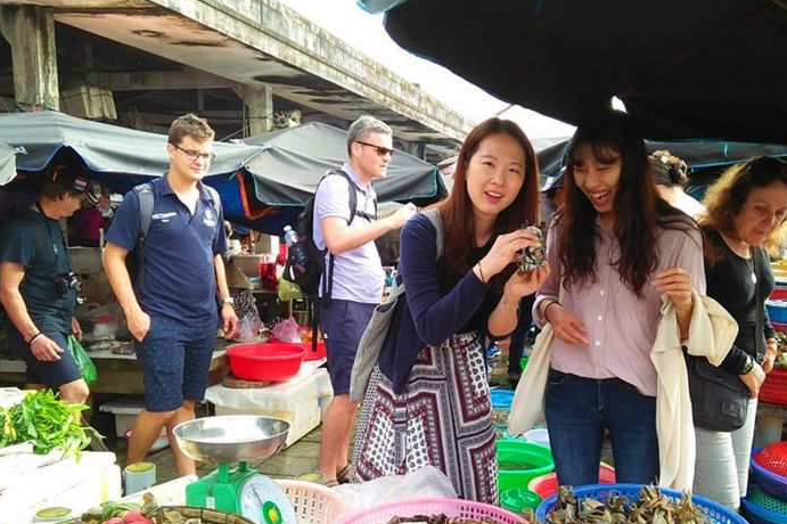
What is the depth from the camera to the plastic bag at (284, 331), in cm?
624.2
